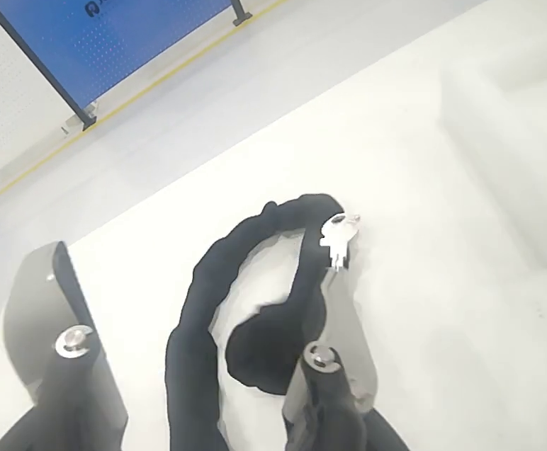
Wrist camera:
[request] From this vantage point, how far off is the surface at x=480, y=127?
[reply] 24.8 cm
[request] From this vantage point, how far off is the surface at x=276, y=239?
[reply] 28.9 cm
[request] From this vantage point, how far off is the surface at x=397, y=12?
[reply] 188.5 cm
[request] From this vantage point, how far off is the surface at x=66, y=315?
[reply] 8.4 cm
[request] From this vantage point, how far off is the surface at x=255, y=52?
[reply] 225.7 cm
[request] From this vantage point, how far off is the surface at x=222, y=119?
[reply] 188.2 cm
